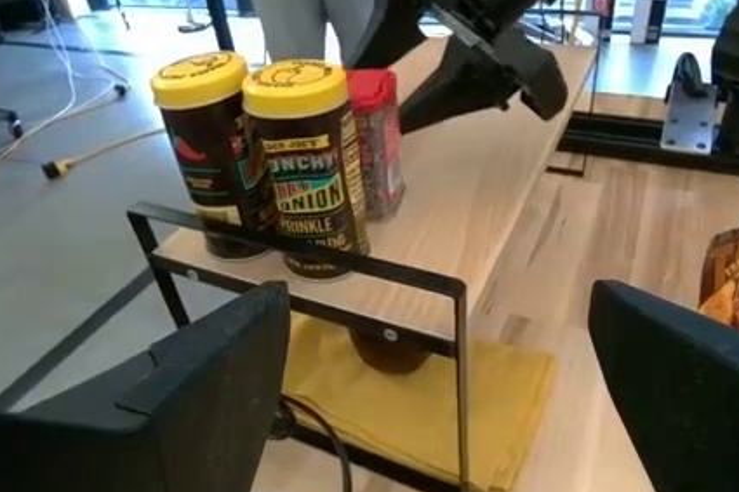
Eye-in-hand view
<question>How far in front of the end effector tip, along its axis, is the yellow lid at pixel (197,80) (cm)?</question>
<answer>17.6 centimetres</answer>
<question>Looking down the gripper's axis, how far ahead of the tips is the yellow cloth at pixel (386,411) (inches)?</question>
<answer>9.1 inches</answer>
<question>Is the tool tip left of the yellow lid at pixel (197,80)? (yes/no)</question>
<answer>no</answer>
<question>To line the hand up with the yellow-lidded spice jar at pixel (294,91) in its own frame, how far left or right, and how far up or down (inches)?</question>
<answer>1.9 inches to the left and 0.9 inches up</answer>
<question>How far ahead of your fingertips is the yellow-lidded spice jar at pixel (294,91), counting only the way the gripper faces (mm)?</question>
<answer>155 millimetres</answer>
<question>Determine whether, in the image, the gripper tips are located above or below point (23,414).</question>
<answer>above</answer>
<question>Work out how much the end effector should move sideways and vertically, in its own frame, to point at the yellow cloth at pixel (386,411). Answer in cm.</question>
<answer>0.6 centimetres to the left and 21.0 centimetres down</answer>
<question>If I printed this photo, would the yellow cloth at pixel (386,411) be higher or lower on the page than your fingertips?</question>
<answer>lower</answer>
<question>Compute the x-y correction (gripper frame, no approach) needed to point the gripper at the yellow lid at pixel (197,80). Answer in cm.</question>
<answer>9.7 centimetres to the left and 2.5 centimetres up</answer>
